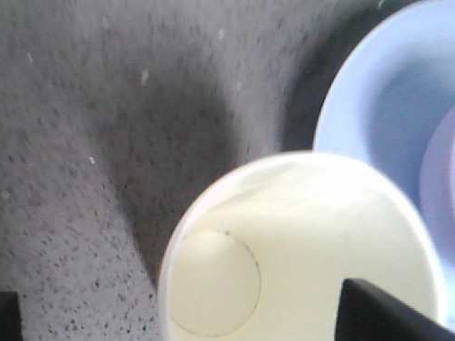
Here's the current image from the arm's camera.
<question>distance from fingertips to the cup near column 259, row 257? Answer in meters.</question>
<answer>0.137 m in a straight line.</answer>
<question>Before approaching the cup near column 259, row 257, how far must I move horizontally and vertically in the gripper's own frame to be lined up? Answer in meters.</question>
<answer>It's 0.047 m to the right and 0.049 m down.</answer>
